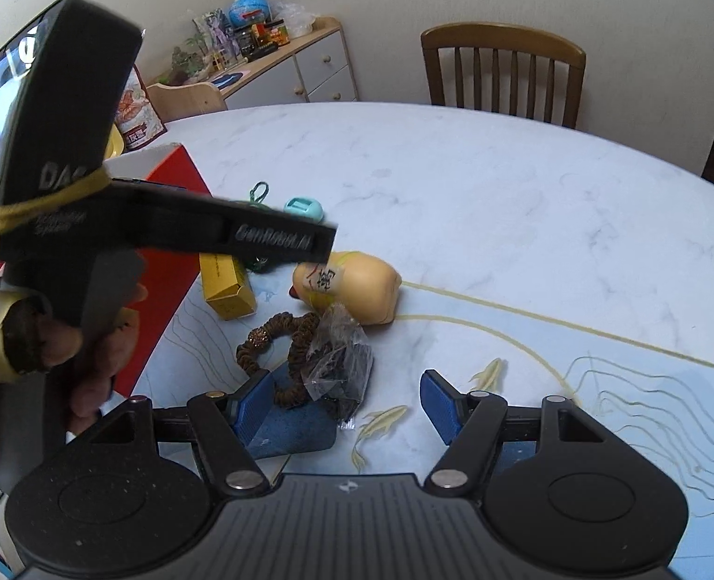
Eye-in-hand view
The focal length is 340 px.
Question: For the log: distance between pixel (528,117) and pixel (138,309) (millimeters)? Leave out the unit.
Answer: 1035

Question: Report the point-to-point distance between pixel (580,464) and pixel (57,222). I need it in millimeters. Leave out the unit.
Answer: 137

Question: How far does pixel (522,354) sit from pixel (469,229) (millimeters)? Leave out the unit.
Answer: 121

